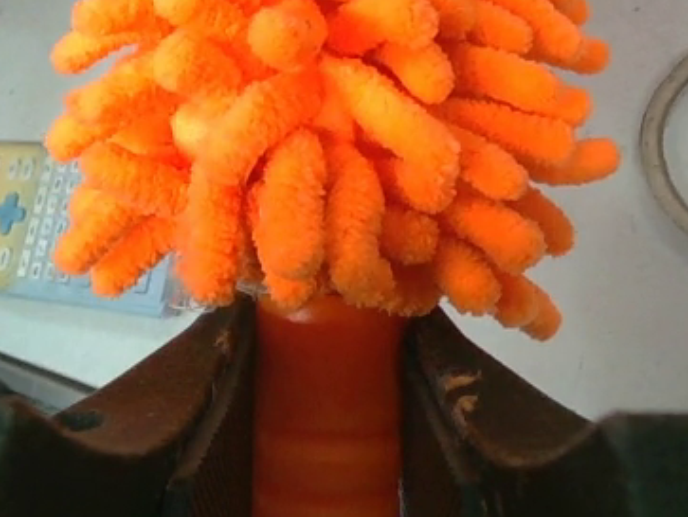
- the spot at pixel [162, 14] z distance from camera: 10 cm
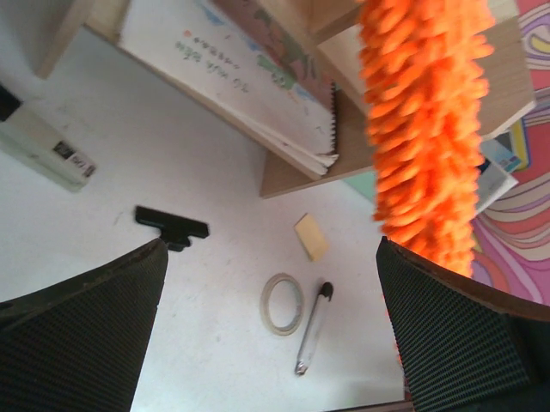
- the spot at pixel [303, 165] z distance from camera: 43 cm
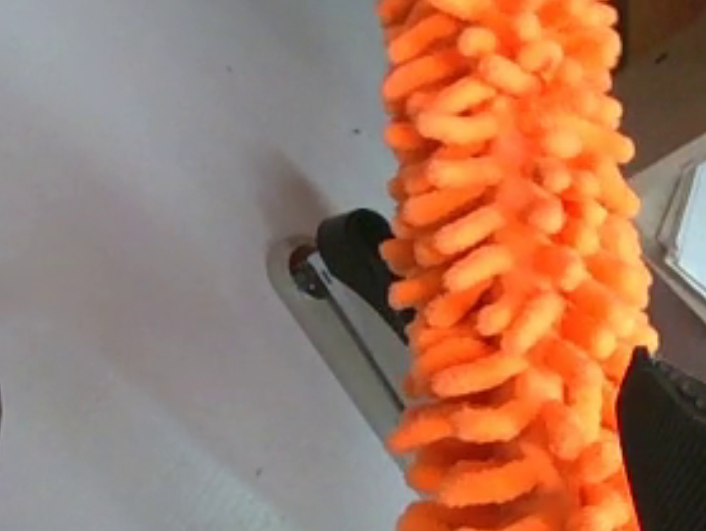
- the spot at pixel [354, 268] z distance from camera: 44 cm
